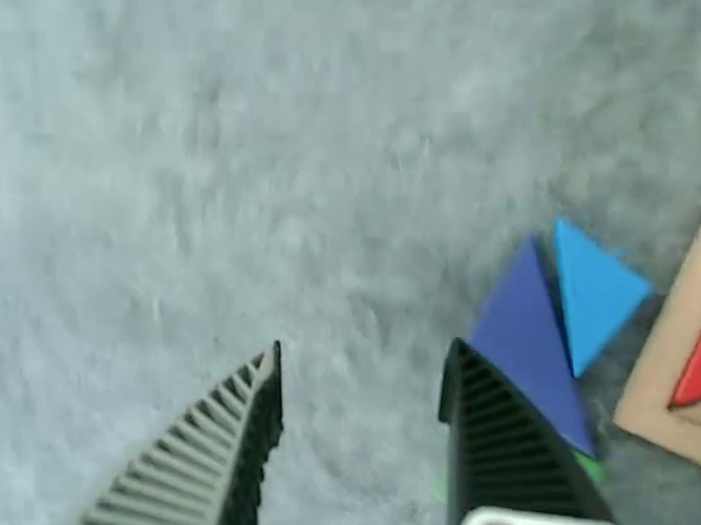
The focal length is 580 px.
1. How much distance separates the camera from pixel (46, 17) in millimetres? Tell me briefly.
223 mm.
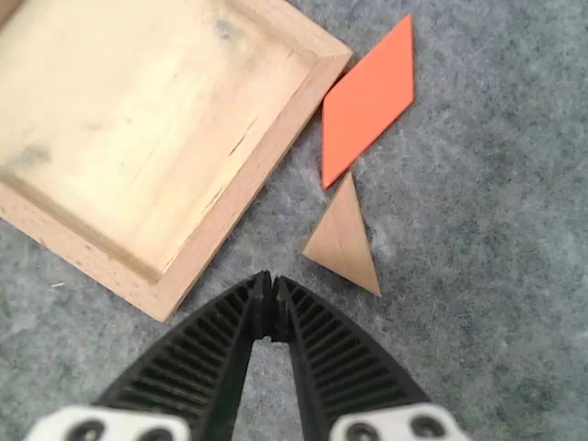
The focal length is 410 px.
2. How much distance separates the camera from pixel (87, 265) in millimetres? Tell me briefly.
141 mm.
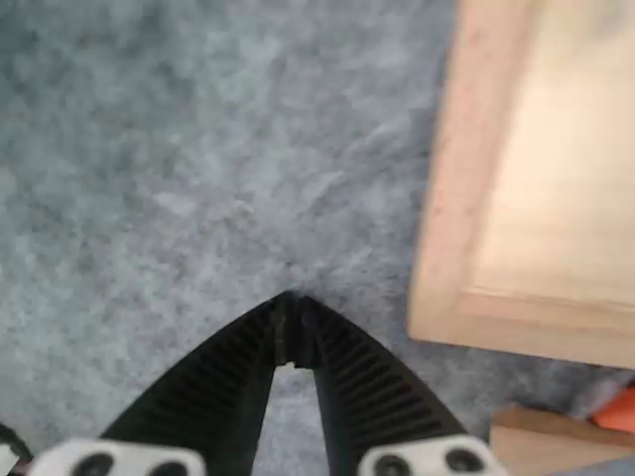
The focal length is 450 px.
3. How much distance separates the camera from pixel (369, 342) in millimetres? Tell me briefly.
105 mm.
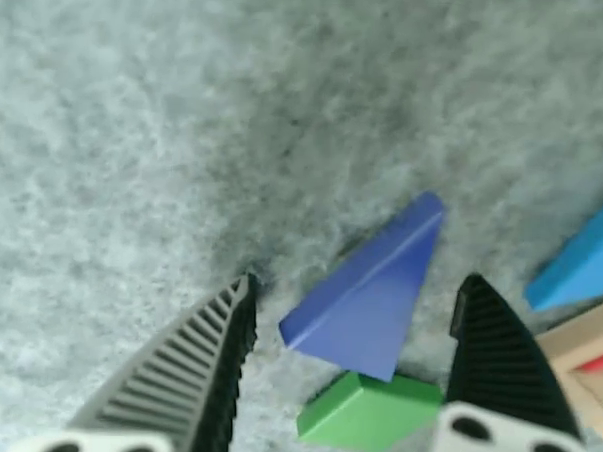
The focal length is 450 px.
4. How much distance separates the camera from pixel (354, 402) in millimetres? Tell me briefly.
136 mm.
